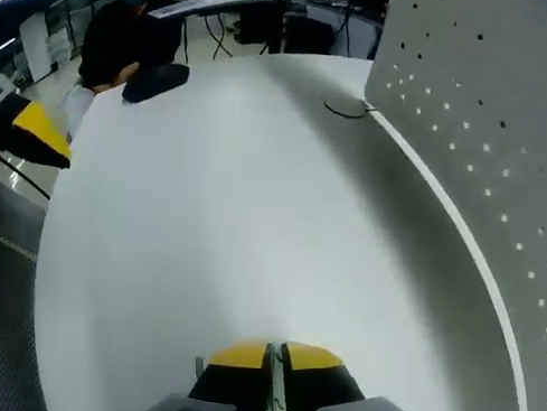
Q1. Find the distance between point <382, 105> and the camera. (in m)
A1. Point <382, 105> sits about 0.24 m away.

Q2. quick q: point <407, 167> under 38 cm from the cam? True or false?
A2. true

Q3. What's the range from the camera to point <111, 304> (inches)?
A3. I'd say 5 in.

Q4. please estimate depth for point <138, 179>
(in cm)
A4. Roughly 18 cm from the viewpoint.

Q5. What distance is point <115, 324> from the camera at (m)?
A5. Roughly 0.11 m.

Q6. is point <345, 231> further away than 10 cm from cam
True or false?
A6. true

